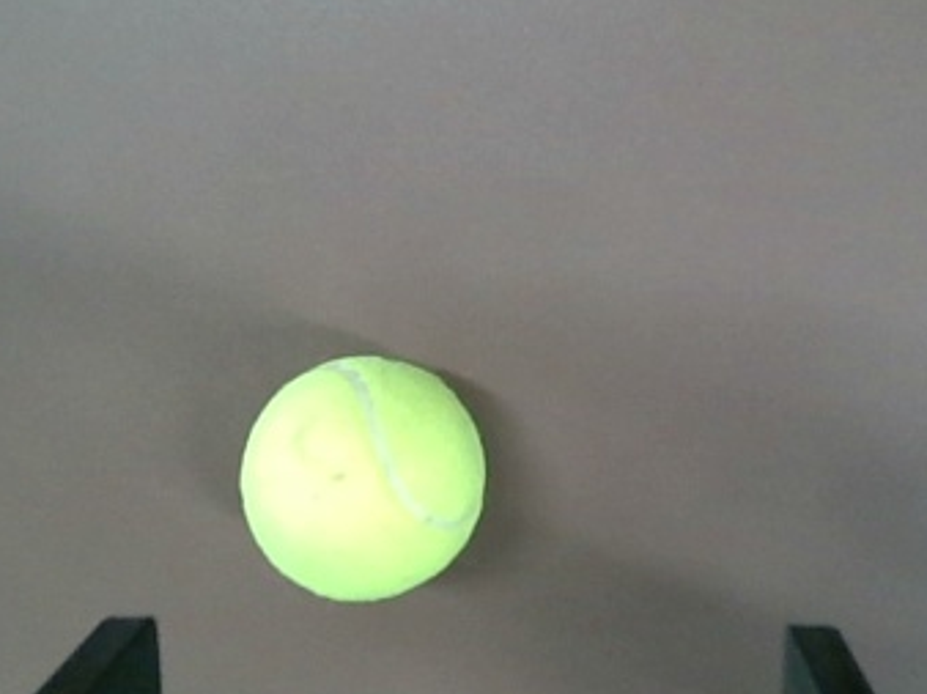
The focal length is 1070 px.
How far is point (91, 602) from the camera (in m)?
0.32
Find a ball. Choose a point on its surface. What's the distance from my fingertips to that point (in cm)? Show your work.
Where the fingertips would meet: pixel (482, 648), depth ≈ 16.4 cm
Ball: pixel (360, 478), depth ≈ 25.6 cm
Forward = object depth − fingertip depth = 25.6 − 16.4 = 9.2 cm
Right of the fingertips ≈ -3.6 cm
Down from the fingertips ≈ -0.8 cm
Straight-line distance = √(forward² + right² + down²) = √(9.2² + (-3.6)² + (-0.8)²) = 9.9 cm
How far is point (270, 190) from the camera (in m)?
0.31
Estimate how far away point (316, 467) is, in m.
0.26
